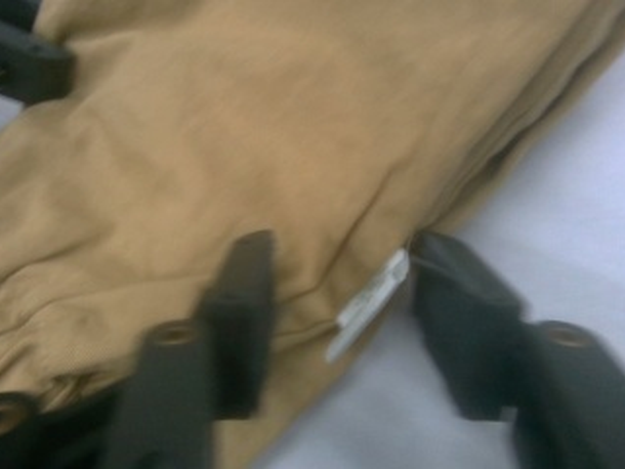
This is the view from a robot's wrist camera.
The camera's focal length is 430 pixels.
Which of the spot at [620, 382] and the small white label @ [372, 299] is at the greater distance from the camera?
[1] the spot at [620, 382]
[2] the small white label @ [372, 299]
[2]
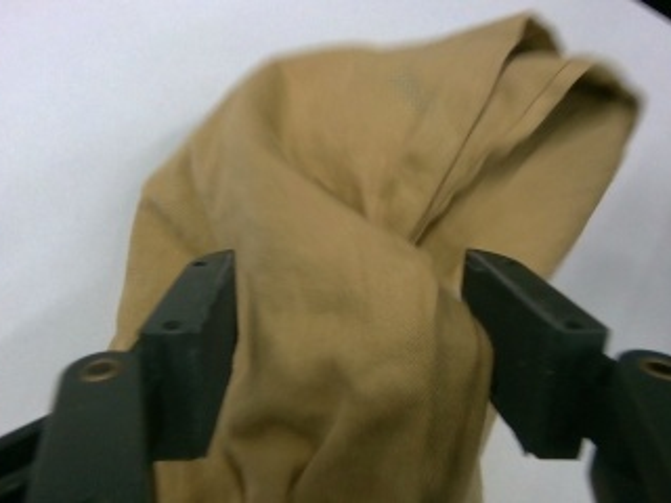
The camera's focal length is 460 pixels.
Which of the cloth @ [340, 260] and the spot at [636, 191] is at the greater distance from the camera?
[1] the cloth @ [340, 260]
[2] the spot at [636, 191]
[2]
